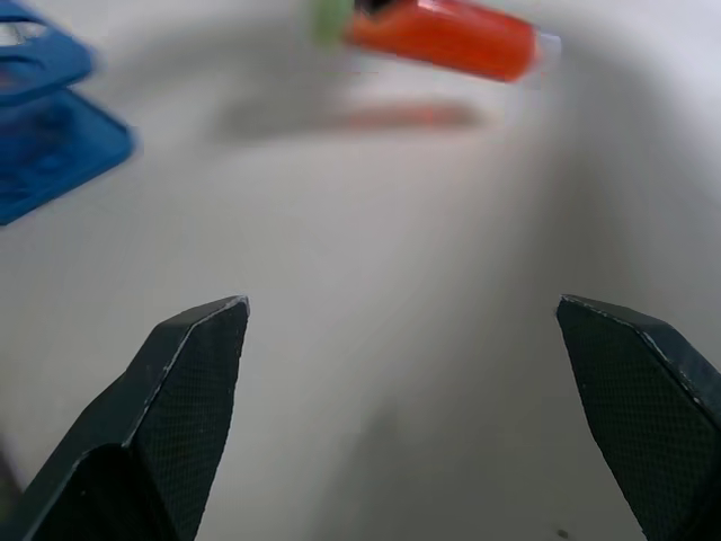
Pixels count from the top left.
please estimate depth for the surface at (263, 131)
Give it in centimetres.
20.5 cm
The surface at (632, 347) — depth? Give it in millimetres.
72 mm
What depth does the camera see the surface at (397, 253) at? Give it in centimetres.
16.3 cm
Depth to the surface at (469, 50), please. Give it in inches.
8.0 in
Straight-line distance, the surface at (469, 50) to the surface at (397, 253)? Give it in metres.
0.110 m
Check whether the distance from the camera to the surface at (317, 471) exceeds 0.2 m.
no
